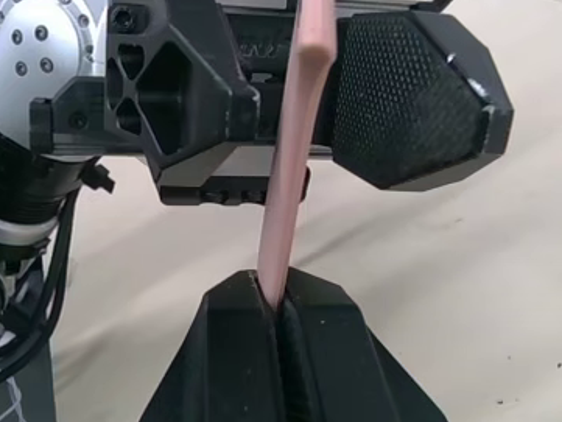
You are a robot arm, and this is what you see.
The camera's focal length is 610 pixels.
distance camera the surface at column 421, row 153
Answer in millimeters. A rough figure will do. Leave out the unit.
88
distance camera the surface at column 399, row 240
Answer in millimeters. A rough figure will do. Leave out the unit.
328
distance camera the surface at column 84, row 42
Answer in millimeters. A rough figure will do. Leave out the unit.
212
distance camera the surface at column 475, row 94
Answer in millimeters. A rough figure will do. Leave out the unit.
78
distance camera the surface at column 414, row 419
Answer in millimeters. A rough figure will do. Leave out the unit.
68
distance camera the surface at column 10, row 282
Answer in millimeters. A rough figure will do. Leave out the unit.
290
The surface at column 414, row 419 and the surface at column 84, row 42: distance (millimeters)? A rough figure will do. Leave out the unit.
186
camera to the surface at column 268, row 249 distance pls
Answer in millimeters. A rough figure will do. Leave out the unit.
84
